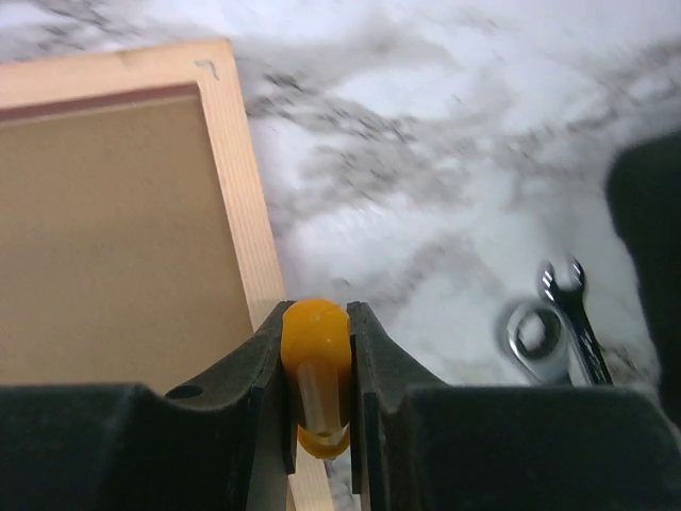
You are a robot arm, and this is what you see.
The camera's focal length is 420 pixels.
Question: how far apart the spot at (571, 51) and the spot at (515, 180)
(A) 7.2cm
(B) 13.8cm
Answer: (A)

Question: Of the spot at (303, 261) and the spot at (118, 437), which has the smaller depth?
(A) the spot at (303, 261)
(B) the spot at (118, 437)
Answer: (B)

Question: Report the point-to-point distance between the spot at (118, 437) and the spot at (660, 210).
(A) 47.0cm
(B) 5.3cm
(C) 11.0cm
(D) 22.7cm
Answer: (D)

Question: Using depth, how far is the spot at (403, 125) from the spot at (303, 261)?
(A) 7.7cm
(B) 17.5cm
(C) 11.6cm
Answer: (A)

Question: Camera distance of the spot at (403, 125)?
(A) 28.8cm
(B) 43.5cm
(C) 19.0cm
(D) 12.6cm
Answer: (C)

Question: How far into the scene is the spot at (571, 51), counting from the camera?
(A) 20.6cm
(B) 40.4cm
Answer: (A)

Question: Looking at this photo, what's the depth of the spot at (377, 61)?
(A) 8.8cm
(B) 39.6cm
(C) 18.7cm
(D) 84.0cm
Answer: (C)

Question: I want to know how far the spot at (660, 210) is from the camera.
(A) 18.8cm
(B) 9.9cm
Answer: (A)

